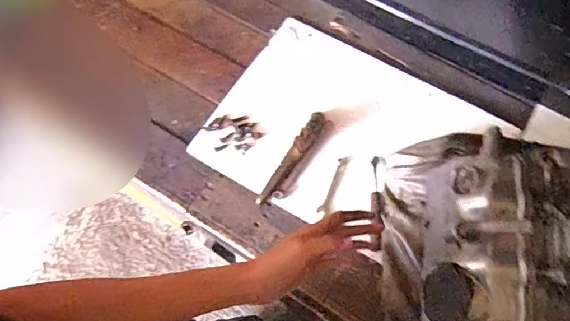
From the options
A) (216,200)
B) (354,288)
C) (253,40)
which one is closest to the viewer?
(354,288)

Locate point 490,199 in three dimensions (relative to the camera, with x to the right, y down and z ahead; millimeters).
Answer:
(217, 41, 440)

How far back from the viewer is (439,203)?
48.3 centimetres

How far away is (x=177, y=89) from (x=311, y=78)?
0.28 meters

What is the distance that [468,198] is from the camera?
0.45 metres

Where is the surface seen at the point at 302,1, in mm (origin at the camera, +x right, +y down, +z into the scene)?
(40, -332, 940)

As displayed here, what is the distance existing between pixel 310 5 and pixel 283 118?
0.27m

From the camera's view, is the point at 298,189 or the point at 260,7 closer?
the point at 298,189

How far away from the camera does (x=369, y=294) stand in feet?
2.30

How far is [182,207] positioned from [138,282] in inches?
14.14

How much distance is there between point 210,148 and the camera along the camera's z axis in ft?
2.71

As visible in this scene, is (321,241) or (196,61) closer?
(321,241)

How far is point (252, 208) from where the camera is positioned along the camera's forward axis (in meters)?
0.78

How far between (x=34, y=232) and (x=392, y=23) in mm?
1422

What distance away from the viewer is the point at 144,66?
95.9 cm

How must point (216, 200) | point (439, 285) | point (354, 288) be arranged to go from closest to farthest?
point (439, 285) → point (354, 288) → point (216, 200)

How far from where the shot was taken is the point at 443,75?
33.49 inches

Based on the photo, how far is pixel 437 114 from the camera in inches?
31.94

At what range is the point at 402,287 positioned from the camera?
2.212ft

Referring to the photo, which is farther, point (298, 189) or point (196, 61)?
point (196, 61)

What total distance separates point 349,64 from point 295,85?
11.3 centimetres

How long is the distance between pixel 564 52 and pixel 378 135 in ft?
1.10

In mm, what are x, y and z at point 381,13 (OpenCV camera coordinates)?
(191, -288, 861)
